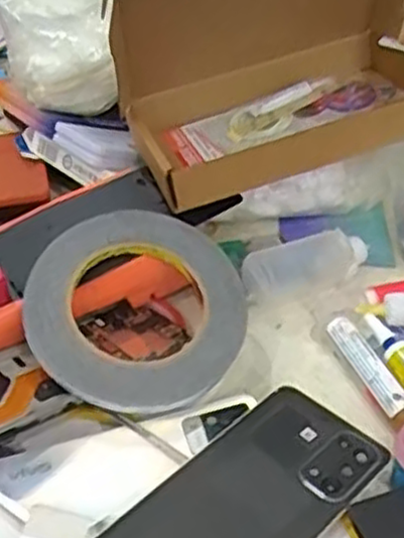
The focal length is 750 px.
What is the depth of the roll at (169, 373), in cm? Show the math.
Edges: (21, 312), (247, 312)
Physical span: about 13.1 cm
Apparent span = 247 - 21 = 226 px
Distance = focal length * physical span / apparent span = 750 * 13.1 / 226 = 43.5 cm
